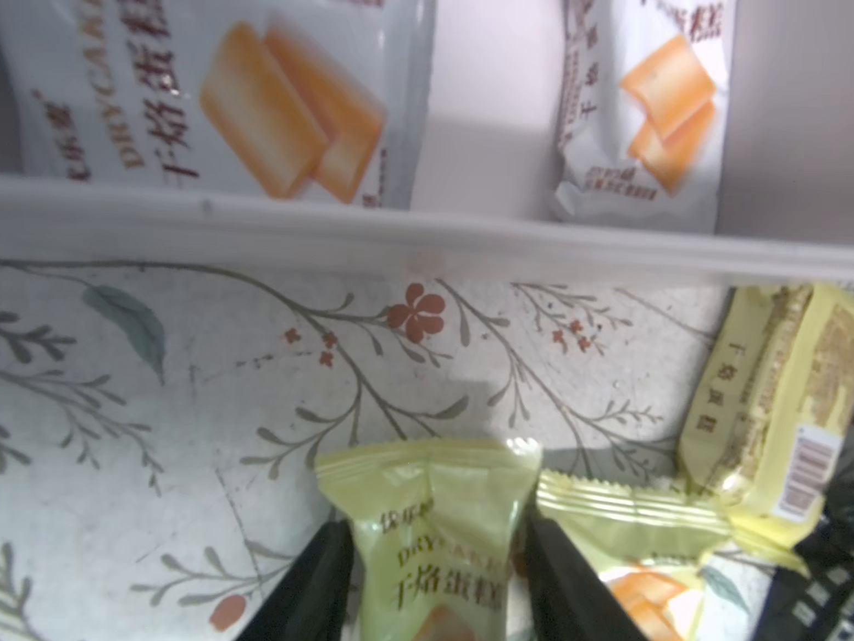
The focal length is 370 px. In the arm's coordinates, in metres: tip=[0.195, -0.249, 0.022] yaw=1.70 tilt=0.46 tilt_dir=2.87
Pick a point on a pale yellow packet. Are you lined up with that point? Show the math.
Pale yellow packet: at (432, 576)
Spot straight below the gripper: (433, 538)
Gap right in the picture ≈ -0.002 m
Gap up in the picture ≈ -0.003 m
Picture right, in the arm's axes = (cos(yaw), sin(yaw)) = (cos(1.70), sin(1.70)) = (-0.129, 0.992)
Picture up, in the arm's axes = (-sin(yaw), cos(yaw)) = (-0.992, -0.129)
Move = gap right × picture right + gap up × picture up = -0.002 × (-0.129, 0.992) + (-0.003) × (-0.992, -0.129) = (0.003, -0.002) m
Goal = tip + move = (0.195, -0.249) + (0.003, -0.002) = (0.198, -0.251) m
Length of the move = √(0.003² + (-0.002)²) = 0.004 m
Lined up (within 0.02 m)? 0.004 < 0.02, so yes
